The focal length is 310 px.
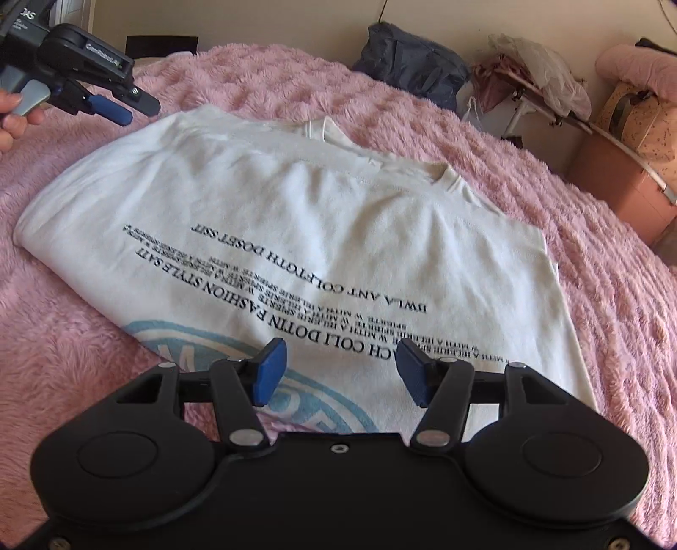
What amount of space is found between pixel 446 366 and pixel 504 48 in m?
1.465

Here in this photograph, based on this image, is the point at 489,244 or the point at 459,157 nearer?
the point at 489,244

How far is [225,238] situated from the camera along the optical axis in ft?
0.659

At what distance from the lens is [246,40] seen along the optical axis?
4.603 ft

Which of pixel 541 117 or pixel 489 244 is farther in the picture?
pixel 541 117

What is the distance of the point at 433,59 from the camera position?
1127 mm

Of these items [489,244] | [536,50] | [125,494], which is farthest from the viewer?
[536,50]

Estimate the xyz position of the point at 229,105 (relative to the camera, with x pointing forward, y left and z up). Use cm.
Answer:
(38.7, 16.1, 24.3)

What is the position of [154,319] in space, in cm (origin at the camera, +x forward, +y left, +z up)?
(15.2, 10.4, -2.5)

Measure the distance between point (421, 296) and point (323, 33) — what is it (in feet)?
5.595

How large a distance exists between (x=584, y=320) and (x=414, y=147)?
33.1 centimetres

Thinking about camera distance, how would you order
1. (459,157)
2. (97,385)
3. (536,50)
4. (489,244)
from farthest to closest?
(536,50), (459,157), (489,244), (97,385)

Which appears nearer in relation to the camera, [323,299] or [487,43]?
[323,299]

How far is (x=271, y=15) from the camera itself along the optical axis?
1.286 m

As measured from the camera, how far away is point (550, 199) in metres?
0.503

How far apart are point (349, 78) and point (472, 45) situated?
3.342ft

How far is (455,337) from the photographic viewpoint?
21.5cm

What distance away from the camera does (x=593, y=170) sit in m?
1.070

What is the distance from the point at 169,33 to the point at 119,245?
2.235m

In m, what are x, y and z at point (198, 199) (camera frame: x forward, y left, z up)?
(0.218, 0.109, 0.057)

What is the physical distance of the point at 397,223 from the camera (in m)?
0.279

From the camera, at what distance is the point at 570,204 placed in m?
0.556

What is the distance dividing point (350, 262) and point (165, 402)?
0.595 feet
